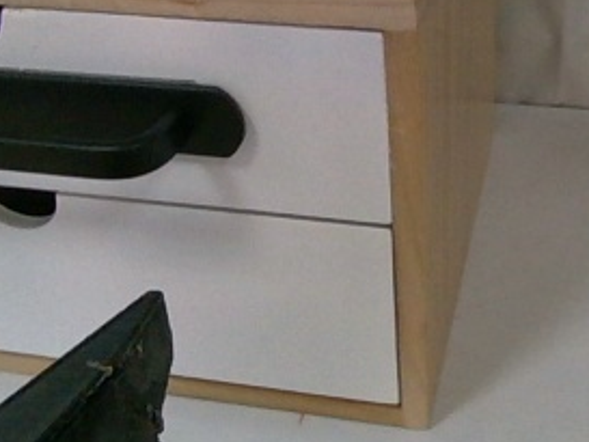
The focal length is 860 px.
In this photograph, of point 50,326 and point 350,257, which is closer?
point 350,257

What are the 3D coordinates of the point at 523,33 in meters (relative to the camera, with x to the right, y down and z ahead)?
(0.154, -0.126, 0.557)

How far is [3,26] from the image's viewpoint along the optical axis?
32.0 cm

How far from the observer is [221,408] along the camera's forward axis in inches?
16.21

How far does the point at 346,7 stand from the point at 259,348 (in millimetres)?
167

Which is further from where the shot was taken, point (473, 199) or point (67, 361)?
point (473, 199)

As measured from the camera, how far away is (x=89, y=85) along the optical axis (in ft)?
1.038

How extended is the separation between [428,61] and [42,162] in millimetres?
134

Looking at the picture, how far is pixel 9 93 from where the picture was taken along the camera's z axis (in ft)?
1.062

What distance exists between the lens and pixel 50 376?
9.1 cm

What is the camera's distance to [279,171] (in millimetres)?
317

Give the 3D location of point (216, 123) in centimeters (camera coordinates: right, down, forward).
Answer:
(-2.6, -3.4, 30.8)

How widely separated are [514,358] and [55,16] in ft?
0.844

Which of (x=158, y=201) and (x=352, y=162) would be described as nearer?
(x=352, y=162)

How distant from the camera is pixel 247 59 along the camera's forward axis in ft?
0.963

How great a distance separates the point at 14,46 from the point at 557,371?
27.6 cm

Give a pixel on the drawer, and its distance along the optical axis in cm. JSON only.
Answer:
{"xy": [318, 100], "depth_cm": 29.4}

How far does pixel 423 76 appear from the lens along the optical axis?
282 mm
